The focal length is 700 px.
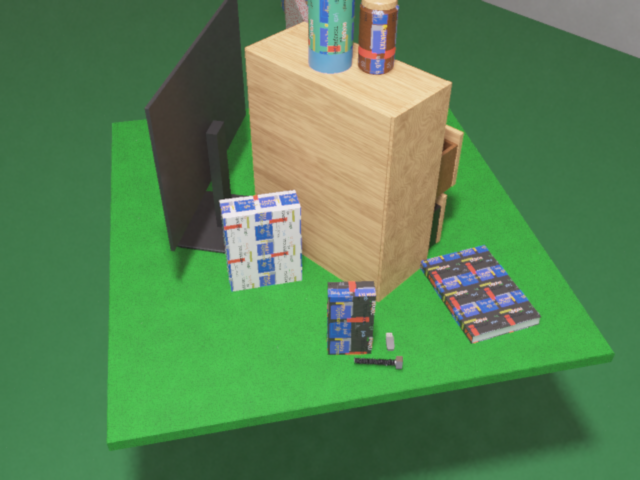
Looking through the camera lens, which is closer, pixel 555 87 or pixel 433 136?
pixel 433 136

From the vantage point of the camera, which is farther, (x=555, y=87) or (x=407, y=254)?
(x=555, y=87)

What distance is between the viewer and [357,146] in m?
1.34

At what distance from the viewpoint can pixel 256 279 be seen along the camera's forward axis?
5.137 ft

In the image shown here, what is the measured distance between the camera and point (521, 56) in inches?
149.14

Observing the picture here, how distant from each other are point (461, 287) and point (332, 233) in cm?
31.0

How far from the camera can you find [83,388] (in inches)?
84.15

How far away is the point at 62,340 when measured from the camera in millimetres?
2280

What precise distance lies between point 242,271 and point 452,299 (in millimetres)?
462

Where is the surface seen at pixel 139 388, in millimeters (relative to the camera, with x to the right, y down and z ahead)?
(-353, 290, 1373)

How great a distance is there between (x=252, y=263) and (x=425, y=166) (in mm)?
427

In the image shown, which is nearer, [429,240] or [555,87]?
[429,240]

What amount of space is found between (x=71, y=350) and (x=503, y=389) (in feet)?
4.47

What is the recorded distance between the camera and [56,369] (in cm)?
219.1

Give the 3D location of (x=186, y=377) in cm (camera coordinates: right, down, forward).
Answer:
(-26.5, 27.3, 139.4)

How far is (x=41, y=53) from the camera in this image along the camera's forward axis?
149.22 inches

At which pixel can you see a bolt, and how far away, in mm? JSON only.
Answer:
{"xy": [382, 362], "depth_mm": 1405}

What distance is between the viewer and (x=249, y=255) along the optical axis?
1514 mm
